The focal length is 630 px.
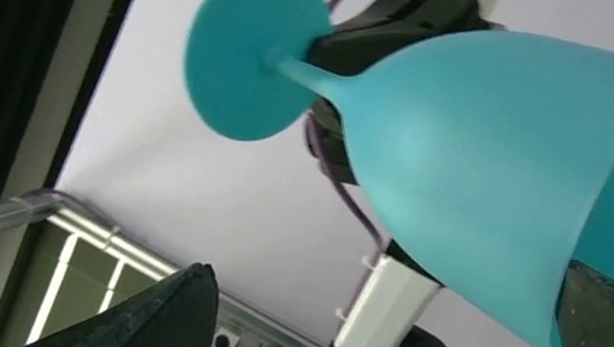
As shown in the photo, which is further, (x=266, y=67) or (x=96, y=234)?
(x=96, y=234)

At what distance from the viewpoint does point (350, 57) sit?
286 millimetres

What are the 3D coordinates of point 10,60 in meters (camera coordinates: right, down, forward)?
(-1.055, -0.406, 2.422)

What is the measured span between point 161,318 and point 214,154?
835 mm

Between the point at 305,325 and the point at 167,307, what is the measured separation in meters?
0.849

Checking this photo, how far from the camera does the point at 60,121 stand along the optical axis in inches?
107.17

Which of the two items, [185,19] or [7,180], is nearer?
[185,19]

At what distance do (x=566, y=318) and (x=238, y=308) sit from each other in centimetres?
84.9

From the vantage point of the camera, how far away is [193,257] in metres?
0.980

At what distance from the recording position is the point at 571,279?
0.130 m

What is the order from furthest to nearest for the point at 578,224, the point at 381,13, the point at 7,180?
the point at 7,180 > the point at 381,13 > the point at 578,224

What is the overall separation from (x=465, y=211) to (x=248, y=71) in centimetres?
13.4

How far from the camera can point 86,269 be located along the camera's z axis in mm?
3128

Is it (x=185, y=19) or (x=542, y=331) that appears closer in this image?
(x=542, y=331)

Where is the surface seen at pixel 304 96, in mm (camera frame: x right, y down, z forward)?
(0, -34, 281)

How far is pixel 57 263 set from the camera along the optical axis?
3167 mm

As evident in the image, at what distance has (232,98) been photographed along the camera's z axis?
260 millimetres

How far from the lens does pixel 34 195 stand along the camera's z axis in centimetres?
97.2

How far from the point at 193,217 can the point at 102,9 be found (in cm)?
183.8

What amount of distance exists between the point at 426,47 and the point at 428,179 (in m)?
0.047

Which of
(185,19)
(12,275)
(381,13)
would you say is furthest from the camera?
(12,275)

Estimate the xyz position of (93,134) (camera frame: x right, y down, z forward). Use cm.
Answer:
(-31.6, -5.8, 99.2)

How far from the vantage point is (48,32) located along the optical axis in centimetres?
251.7
